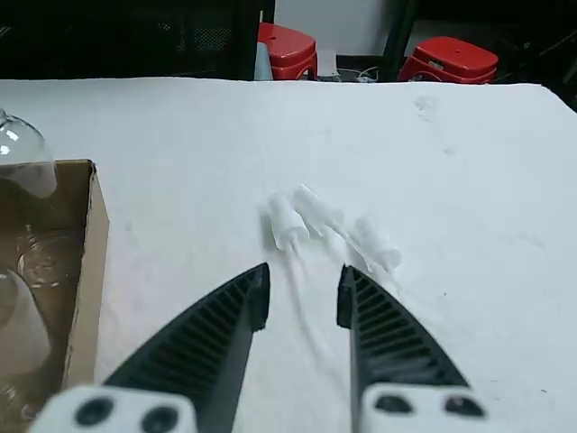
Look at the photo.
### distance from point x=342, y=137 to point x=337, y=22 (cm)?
My estimate is 112cm.

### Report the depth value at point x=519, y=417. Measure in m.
Point x=519, y=417 sits about 0.21m away.

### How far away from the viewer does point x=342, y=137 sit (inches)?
Maybe 14in.

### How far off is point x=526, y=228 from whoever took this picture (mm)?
Roughly 302mm from the viewpoint.

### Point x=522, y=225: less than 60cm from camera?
Yes

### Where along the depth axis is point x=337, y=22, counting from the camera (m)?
Its depth is about 1.34m.

